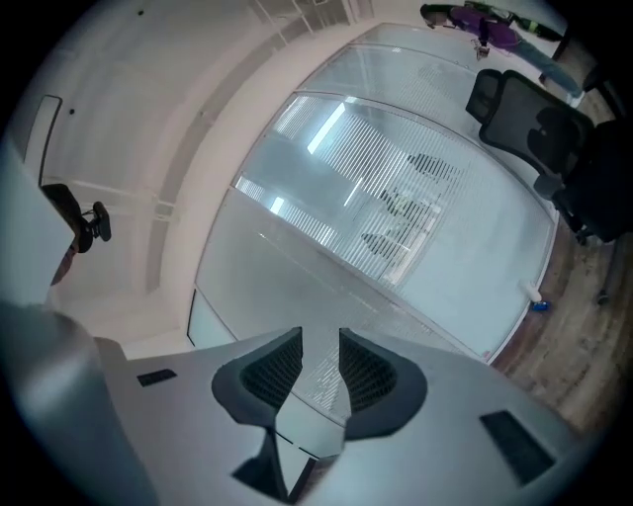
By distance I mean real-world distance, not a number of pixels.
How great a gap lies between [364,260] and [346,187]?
16.14 inches

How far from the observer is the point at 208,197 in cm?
124.8

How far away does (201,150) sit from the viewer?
143.9cm

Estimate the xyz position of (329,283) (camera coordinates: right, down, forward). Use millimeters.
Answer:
(61, 171, 807)

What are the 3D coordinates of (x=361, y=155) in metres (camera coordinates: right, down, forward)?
(0.244, -0.550, 0.749)

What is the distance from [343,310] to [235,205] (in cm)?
111.8

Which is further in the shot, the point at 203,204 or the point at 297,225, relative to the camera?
the point at 203,204

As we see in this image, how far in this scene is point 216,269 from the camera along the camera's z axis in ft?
3.847

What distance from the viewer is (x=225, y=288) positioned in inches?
44.17

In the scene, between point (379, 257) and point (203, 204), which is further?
point (203, 204)

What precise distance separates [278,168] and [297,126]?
0.375m

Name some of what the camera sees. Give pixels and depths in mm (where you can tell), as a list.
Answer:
- glass wall (298, 268)
- blinds (396, 189): 685 mm

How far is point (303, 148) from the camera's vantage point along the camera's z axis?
34.94 inches

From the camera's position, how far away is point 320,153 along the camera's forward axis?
839 millimetres

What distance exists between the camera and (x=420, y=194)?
642mm

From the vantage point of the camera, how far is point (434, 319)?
605mm

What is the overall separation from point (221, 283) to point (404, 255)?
4.479 feet

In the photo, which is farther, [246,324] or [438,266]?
[246,324]
